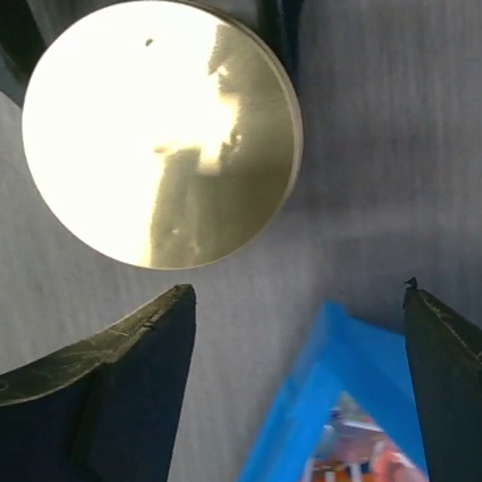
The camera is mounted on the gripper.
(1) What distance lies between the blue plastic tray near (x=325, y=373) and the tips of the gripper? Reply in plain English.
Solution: Distance from the claw tips to the blue plastic tray near (x=325, y=373) is estimated at 5.4 cm.
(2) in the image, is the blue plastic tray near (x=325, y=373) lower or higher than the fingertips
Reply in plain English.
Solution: In the image, the blue plastic tray near (x=325, y=373) appears lower than the fingertips.
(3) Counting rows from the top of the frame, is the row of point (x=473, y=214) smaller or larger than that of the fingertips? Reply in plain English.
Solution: The row number is smaller for point (x=473, y=214).
